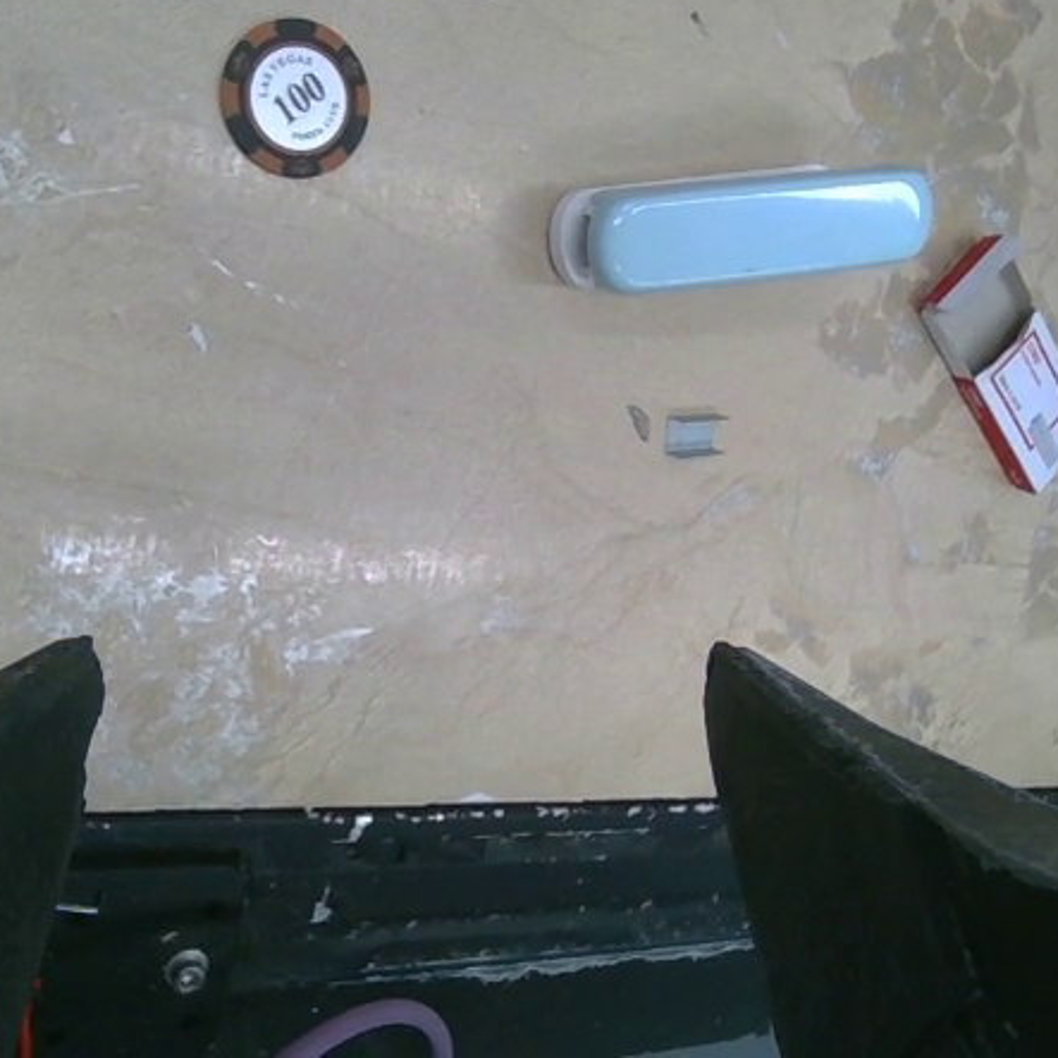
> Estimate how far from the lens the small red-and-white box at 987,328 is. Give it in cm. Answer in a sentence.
The range from the camera to the small red-and-white box at 987,328 is 39.0 cm.
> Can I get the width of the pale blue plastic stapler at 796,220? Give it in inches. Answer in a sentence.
From the image, the width of the pale blue plastic stapler at 796,220 is estimated at 1.1 in.
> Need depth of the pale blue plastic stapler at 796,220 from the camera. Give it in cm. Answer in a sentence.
From where the picture was taken, the pale blue plastic stapler at 796,220 is about 28.8 cm away.
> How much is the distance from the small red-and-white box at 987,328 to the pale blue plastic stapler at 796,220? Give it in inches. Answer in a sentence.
The distance separating the small red-and-white box at 987,328 and the pale blue plastic stapler at 796,220 is roughly 5.8 in.
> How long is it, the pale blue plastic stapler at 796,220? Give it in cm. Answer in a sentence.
In real life, the pale blue plastic stapler at 796,220 is about 11.1 cm long.
